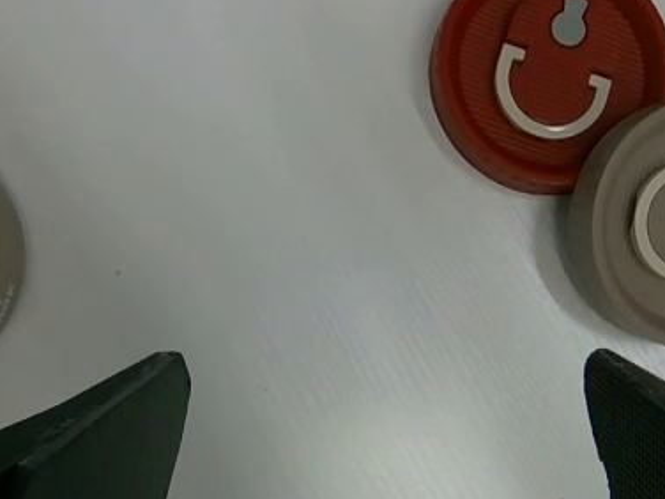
Of the spot at (329, 184) and the spot at (119, 453), the shallower in depth is the spot at (119, 453).
Relative to the camera, the spot at (395, 202) sits at a depth of 330 millimetres.
In terms of distance to the camera, between the spot at (99, 402) and the spot at (112, 11) the larger belongs to the spot at (112, 11).
The spot at (384, 234) has a depth from the camera of 329 millimetres.
